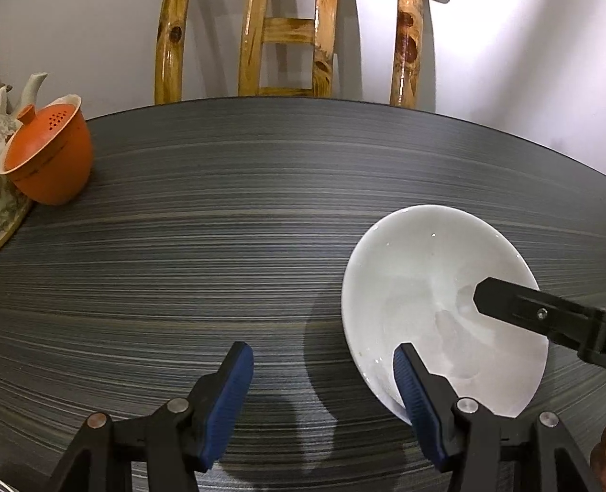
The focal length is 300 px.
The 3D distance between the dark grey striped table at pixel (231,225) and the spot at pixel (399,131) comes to 18.0 cm.
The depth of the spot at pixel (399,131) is 25.4 cm.
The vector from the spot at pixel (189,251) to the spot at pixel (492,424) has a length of 17.6 cm.
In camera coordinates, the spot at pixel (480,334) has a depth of 13.8 cm.
